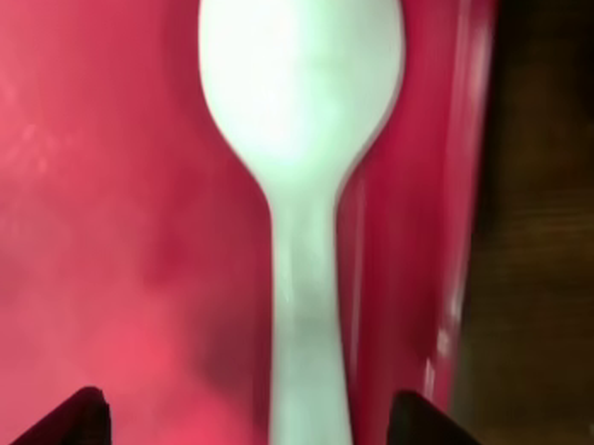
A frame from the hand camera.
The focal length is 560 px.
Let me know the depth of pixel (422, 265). Roughly 11.7 centimeters.
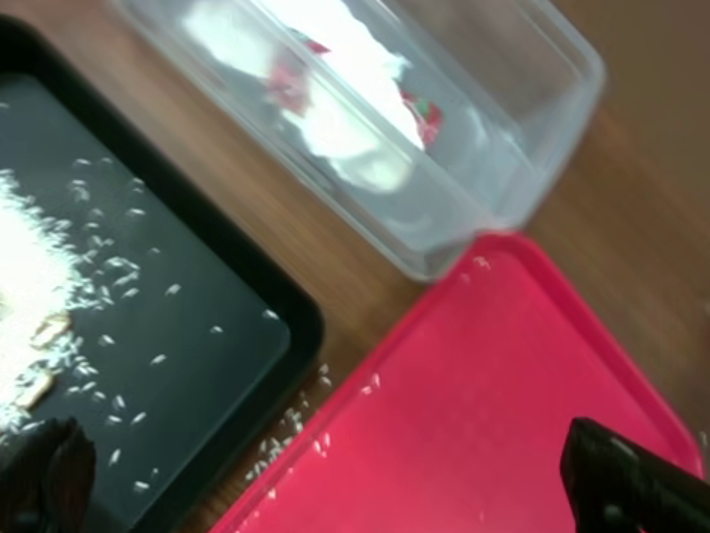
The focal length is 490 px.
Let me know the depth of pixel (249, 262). Roughly 31.2 centimeters.
